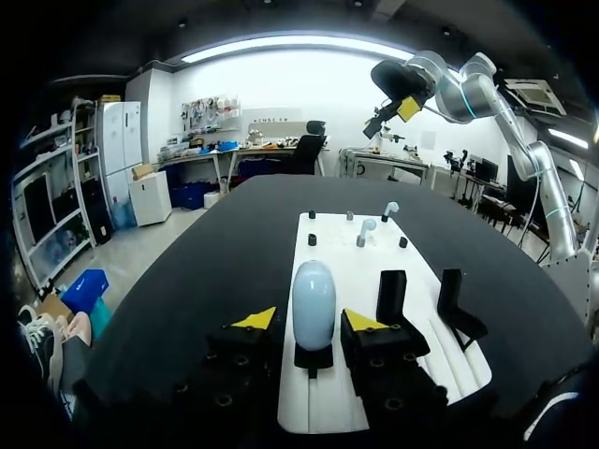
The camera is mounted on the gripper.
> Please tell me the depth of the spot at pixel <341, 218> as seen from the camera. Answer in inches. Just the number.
12.5
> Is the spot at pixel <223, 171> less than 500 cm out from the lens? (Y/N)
Y
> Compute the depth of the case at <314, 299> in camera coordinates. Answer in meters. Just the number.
0.093
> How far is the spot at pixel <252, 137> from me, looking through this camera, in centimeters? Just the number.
262.9
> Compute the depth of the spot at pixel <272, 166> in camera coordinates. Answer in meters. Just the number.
2.169
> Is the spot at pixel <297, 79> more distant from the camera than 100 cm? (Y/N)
Y
